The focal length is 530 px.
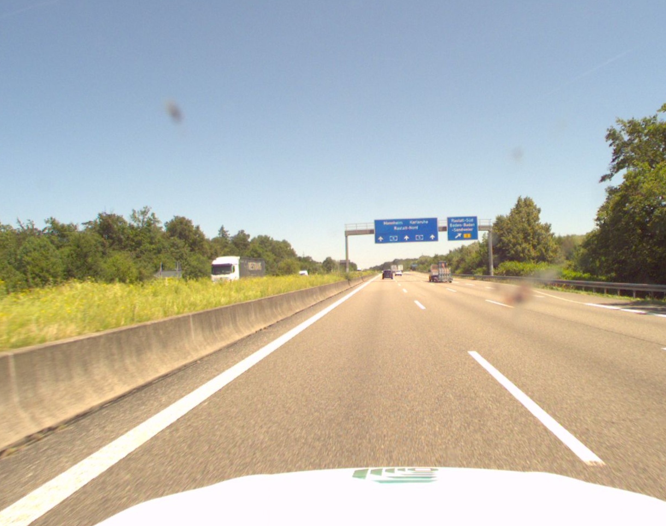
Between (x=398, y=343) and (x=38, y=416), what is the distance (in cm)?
707

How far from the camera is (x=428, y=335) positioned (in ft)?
40.5

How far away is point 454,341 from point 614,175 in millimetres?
35220

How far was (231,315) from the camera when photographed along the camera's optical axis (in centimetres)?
1212

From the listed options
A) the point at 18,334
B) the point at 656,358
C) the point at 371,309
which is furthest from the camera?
the point at 371,309

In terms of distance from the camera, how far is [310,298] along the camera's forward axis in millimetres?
24504

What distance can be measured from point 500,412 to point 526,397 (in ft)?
3.53

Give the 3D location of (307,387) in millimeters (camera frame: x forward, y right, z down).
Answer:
(7071, -287, 1628)

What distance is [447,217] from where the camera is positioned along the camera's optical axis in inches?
2455

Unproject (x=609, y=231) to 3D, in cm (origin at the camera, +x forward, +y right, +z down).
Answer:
(3477, 1927, -216)

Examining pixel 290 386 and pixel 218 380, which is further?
pixel 218 380

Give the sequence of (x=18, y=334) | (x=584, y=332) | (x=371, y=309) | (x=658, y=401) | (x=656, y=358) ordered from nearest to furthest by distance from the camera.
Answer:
1. (x=658, y=401)
2. (x=18, y=334)
3. (x=656, y=358)
4. (x=584, y=332)
5. (x=371, y=309)

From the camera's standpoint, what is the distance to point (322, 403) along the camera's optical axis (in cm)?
613

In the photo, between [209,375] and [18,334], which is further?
[209,375]

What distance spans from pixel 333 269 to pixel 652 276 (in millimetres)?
26062

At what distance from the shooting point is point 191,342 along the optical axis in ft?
31.6

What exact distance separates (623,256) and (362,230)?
45445 mm

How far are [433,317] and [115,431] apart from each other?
13.2 meters

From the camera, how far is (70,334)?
6.70 m

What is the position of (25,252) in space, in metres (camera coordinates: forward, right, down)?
(79.71, -42.43, -1.47)

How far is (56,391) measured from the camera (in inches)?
227

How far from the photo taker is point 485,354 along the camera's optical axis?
926cm

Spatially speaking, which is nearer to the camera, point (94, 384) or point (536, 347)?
point (94, 384)
